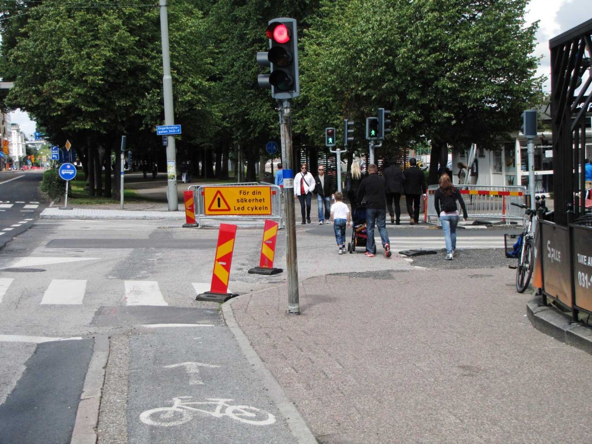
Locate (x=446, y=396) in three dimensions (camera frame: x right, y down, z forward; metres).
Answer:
(1.10, 1.28, 5.48)

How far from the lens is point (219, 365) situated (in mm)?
6562

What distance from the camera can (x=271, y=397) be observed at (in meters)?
5.53

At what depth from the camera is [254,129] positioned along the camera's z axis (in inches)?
1599

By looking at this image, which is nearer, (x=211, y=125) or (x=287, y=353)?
(x=287, y=353)

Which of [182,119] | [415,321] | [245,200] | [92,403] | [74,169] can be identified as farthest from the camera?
[182,119]

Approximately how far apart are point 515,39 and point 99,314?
22.0 m

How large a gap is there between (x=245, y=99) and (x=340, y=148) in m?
6.99

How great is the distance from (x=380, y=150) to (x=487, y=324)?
26.6 metres

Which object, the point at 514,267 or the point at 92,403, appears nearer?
the point at 92,403

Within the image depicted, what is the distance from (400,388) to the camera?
5.71m

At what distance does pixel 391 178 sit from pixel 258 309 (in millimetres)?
12073

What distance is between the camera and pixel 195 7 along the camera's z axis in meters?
48.5

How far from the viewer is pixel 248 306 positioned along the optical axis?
9.55m

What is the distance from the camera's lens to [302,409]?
17.3 feet

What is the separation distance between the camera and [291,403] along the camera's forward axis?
212 inches

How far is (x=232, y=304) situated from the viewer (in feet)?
31.9

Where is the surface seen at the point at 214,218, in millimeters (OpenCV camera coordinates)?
(-2334, -91, 21250)

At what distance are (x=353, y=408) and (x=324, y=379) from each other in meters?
0.80

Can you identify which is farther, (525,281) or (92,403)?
(525,281)

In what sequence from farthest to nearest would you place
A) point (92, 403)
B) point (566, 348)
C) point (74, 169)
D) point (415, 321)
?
point (74, 169) → point (415, 321) → point (566, 348) → point (92, 403)

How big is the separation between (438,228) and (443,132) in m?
8.77

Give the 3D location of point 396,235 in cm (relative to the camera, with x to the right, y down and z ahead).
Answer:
(253, 33, 1870)
